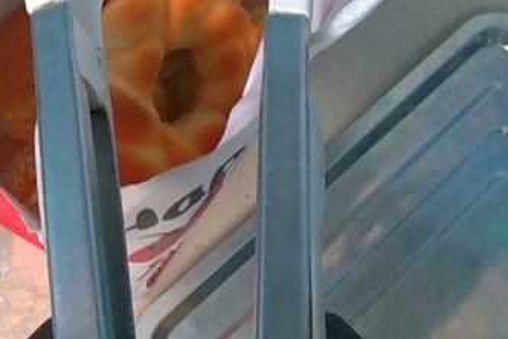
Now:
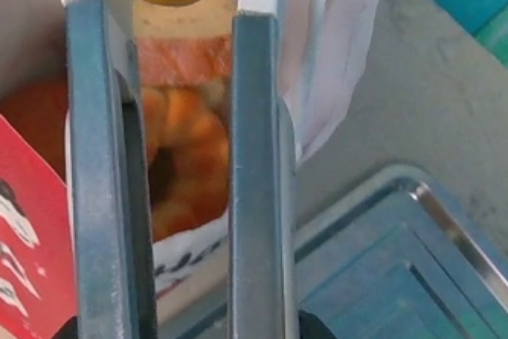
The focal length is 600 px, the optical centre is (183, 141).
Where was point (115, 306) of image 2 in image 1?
moved
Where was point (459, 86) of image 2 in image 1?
out of view
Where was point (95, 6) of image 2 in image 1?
moved
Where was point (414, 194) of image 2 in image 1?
out of view
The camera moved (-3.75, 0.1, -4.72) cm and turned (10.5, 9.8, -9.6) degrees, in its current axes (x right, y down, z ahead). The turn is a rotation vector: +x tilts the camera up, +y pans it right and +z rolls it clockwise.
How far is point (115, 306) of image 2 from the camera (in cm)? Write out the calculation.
Match in image 1: it moved, so can't triangulate
Estimated depth ≈ 7.8 cm
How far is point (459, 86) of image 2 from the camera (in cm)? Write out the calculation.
Match in image 1: out of view, so can't triangulate
Estimated depth ≈ 55.5 cm
